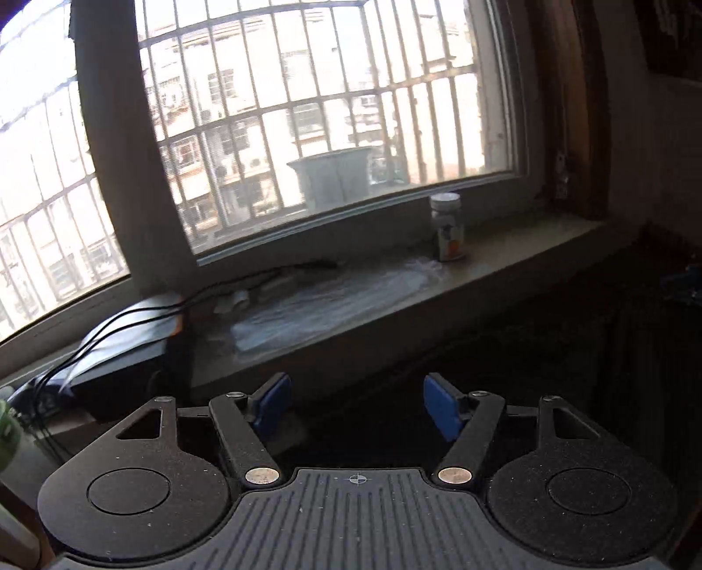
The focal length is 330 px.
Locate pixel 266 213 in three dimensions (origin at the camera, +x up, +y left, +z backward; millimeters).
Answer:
(102, 114, -392)

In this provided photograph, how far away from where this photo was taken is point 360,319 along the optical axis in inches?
13.41

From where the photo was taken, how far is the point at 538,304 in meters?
0.485

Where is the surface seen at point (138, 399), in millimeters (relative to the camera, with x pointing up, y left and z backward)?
(-98, 206, -246)

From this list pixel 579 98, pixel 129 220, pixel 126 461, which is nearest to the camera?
pixel 126 461

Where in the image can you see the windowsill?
(505, 258)

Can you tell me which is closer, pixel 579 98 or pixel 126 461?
pixel 126 461

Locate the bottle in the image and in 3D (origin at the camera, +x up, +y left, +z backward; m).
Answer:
[448, 228], at (0.085, -0.113, -0.399)

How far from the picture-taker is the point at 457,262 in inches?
16.33

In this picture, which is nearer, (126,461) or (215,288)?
(126,461)

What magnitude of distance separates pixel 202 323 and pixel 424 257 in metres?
0.296

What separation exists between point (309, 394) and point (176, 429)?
29.1cm

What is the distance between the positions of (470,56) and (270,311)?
0.496m

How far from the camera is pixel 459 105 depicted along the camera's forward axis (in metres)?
0.437

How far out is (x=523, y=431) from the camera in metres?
0.079

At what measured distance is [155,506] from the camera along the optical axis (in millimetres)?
43

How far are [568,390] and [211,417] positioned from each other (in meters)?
0.401

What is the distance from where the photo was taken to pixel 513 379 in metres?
0.373

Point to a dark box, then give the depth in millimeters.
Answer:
(118, 360), 244 millimeters

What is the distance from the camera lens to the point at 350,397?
38.5 centimetres
